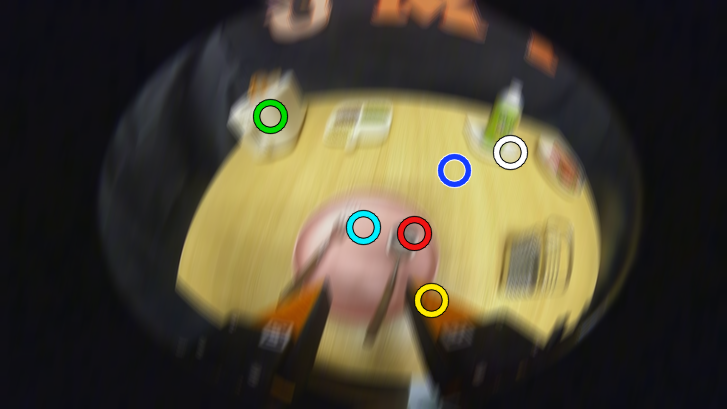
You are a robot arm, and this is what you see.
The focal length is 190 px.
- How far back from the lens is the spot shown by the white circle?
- about 33.3 centimetres
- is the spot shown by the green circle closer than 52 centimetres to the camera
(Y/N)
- Y
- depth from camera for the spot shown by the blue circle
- about 33.2 centimetres
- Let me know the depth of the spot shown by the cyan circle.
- about 29.0 centimetres
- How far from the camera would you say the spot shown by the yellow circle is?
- about 10.9 centimetres
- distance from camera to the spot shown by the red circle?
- about 26.5 centimetres
